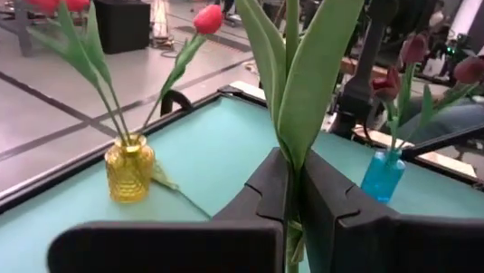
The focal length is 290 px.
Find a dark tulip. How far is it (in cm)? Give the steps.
Position in the image: (472, 68)
Edges: (472, 56), (472, 83)
Apparent size = 83 - 56 = 27 px
True size ≈ 3.9 cm
Depth = focal length · true size / apparent size = 290 · 3.9 / 27 = 41.9 cm
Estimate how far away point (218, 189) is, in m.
0.534
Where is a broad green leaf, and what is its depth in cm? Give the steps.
Position in the image: (315, 67)
Edges: (300, 42), (341, 58)
Apparent size = √((341 - 300)² + (58 - 42)²) = 44 px
True size ≈ 1.5 cm
Depth = focal length · true size / apparent size = 290 · 1.5 / 44 = 9.9 cm
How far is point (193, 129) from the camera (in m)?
0.695
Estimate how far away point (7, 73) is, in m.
2.542
